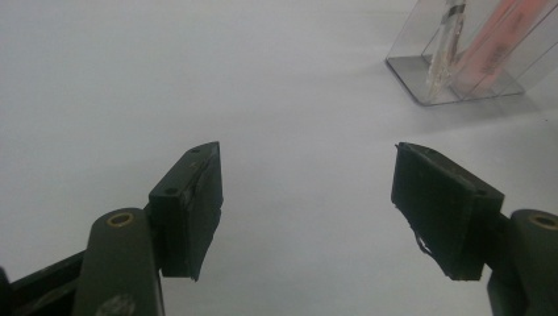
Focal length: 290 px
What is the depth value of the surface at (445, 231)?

0.077 metres.

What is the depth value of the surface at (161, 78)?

0.189 metres.

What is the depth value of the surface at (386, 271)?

0.141 metres.

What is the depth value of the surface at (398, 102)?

0.220 metres.

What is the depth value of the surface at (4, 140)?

0.146 metres.

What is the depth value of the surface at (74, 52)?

0.189 metres.

